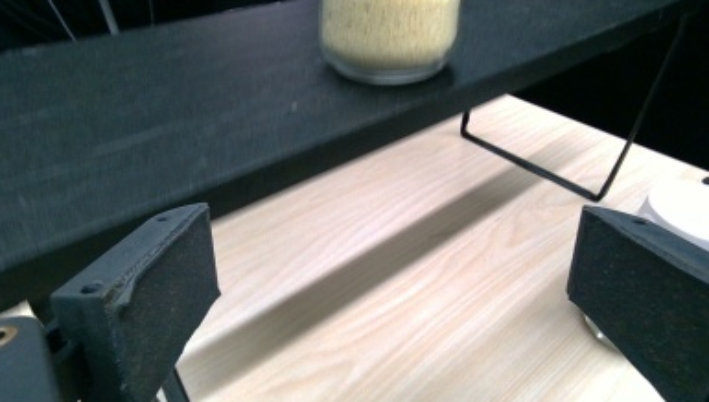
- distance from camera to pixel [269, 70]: 8.4 in
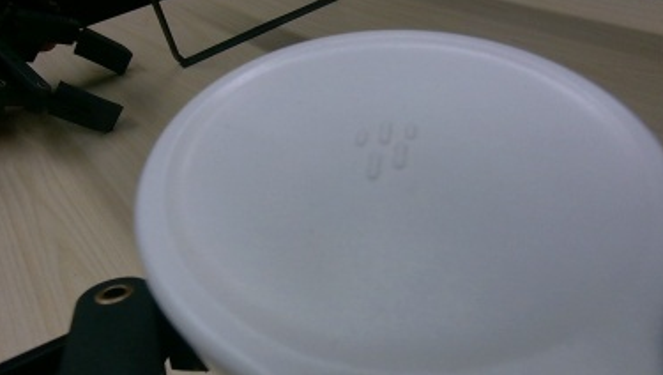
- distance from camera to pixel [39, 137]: 10.8 in
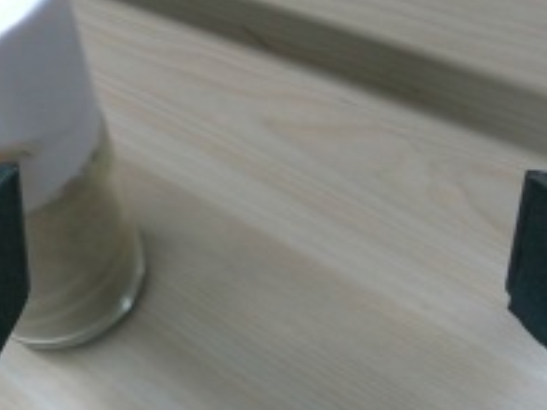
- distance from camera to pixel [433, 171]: 10.0 in
